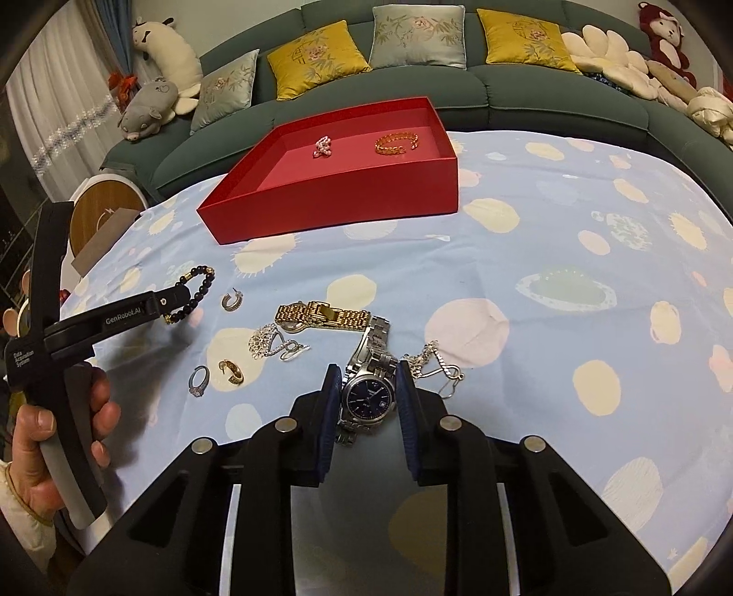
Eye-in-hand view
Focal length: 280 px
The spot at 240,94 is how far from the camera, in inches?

38.2

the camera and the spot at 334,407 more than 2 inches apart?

yes

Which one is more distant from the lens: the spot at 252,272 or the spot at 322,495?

spot at 252,272

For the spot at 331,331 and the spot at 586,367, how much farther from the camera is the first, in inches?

2.2

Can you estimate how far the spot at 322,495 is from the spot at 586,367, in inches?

6.0

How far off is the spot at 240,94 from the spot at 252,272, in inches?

50.9

